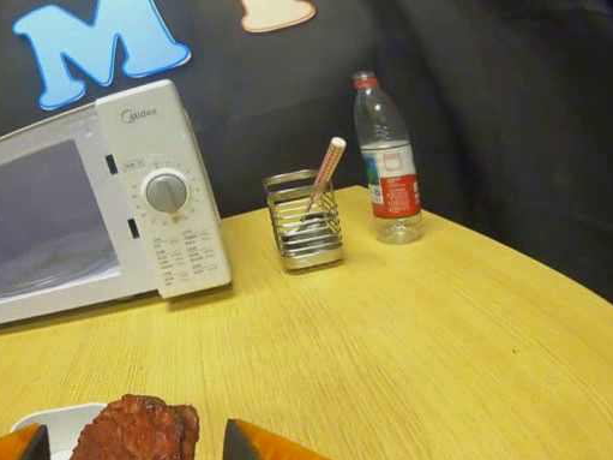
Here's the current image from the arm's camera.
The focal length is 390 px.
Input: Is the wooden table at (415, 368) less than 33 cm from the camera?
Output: yes
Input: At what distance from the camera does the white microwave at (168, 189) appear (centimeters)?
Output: 35.1 cm
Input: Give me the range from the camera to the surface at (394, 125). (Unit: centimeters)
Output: 44.3 cm
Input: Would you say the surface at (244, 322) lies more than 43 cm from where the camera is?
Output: no
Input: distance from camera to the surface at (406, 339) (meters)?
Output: 0.279 m
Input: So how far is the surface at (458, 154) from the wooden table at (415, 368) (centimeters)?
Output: 66.5 cm
